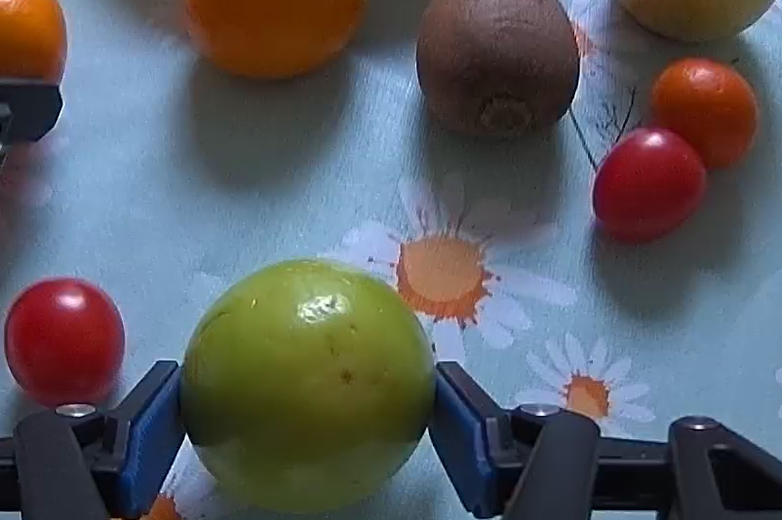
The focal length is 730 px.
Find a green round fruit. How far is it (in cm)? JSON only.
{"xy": [305, 394], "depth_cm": 11.3}
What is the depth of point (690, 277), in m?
0.189
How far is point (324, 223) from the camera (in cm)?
20.6
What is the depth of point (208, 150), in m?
0.222
